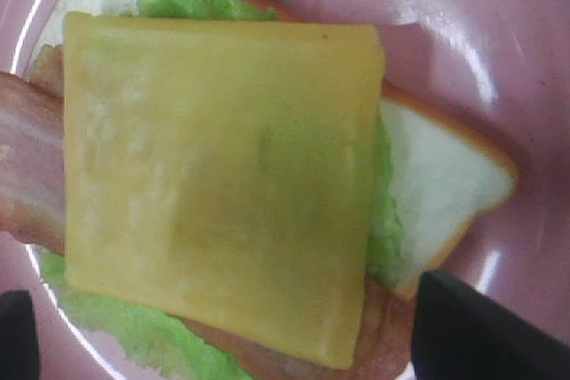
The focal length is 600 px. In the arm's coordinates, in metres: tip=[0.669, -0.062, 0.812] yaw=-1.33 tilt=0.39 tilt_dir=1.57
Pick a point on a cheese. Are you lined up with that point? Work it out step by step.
Cheese: pixel (220, 136)
Where the gripper would land: (252, 272)
Error right in the image ≈ -0.010 m
Error up in the image ≈ 0.032 m
Image right, in the arm's axes = (cos(yaw), sin(yaw)) = (cos(-1.33), sin(-1.33)) = (0.238, -0.971)
Image up, in the arm's axes = (-sin(yaw), cos(yaw)) = (0.971, 0.238)
Move = error right · image right + error up · image up = -0.010 · (0.238, -0.971) + 0.032 · (0.971, 0.238) = (0.029, 0.017) m
New position = tip + move = (0.669, -0.062) + (0.029, 0.017) = (0.698, -0.045) m
Length of the move = √(0.029² + 0.017²) = 0.034 m
Lined up (within 0.02 m)? 0.034 ≥ 0.02, so no
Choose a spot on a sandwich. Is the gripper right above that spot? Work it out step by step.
Sandwich: pixel (435, 173)
Where the gripper would land: (252, 272)
Error right in the image ≈ 0.039 m
Error up in the image ≈ 0.025 m
Image right, in the arm's axes = (cos(yaw), sin(yaw)) = (cos(-1.33), sin(-1.33)) = (0.238, -0.971)
Image up, in the arm's axes = (-sin(yaw), cos(yaw)) = (0.971, 0.238)
Move = error right · image right + error up · image up = 0.039 · (0.238, -0.971) + 0.025 · (0.971, 0.238) = (0.034, -0.032) m
New position = tip + move = (0.669, -0.062) + (0.034, -0.032) = (0.703, -0.094) m
Length of the move = √(0.034² + (-0.032)²) = 0.047 m
Lined up (within 0.02 m)? 0.047 ≥ 0.02, so no
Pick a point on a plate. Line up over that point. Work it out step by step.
Plate: pixel (478, 8)
Where the gripper would land: (252, 272)
Error right in the image ≈ 0.044 m
Error up in the image ≈ 0.062 m
Image right, in the arm's axes = (cos(yaw), sin(yaw)) = (cos(-1.33), sin(-1.33)) = (0.238, -0.971)
Image up, in the arm's axes = (-sin(yaw), cos(yaw)) = (0.971, 0.238)
Move = error right · image right + error up · image up = 0.044 · (0.238, -0.971) + 0.062 · (0.971, 0.238) = (0.071, -0.028) m
New position = tip + move = (0.669, -0.062) + (0.071, -0.028) = (0.740, -0.090) m
Length of the move = √(0.071² + (-0.028)²) = 0.076 m
Lined up to begin with (within 0.02 m)? 0.076 ≥ 0.02, so no
